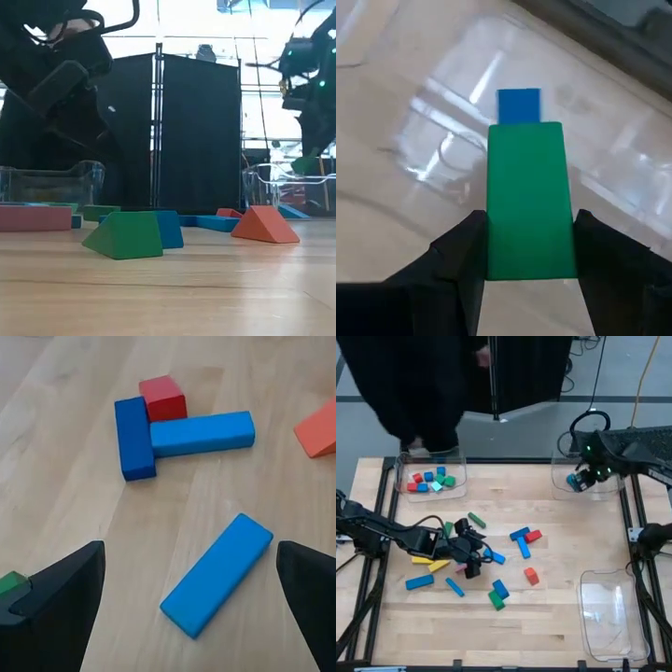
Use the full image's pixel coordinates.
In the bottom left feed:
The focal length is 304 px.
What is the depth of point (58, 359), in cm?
30.6
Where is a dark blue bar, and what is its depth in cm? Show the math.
Position in the image: (133, 439)
Edges: (117, 441), (150, 437)
Size in pixels = √((150 - 117)² + (441 - 437)²) = 33 px
Real size ≈ 2.5 cm
Distance from the camera = focal length × real size / size in pixels = 304 × 2.5 / 33 = 23.0 cm
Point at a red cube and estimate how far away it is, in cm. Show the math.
Position in the image: (163, 398)
Edges: (146, 403), (183, 394)
Size in pixels = √((183 - 146)² + (403 - 394)²) = 38 px
Real size ≈ 2.9 cm
Distance from the camera = focal length × real size / size in pixels = 304 × 2.9 / 38 = 23.2 cm
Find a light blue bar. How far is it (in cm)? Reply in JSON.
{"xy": [217, 575], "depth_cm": 17.1}
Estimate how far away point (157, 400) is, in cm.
22.7
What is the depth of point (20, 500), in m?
0.227
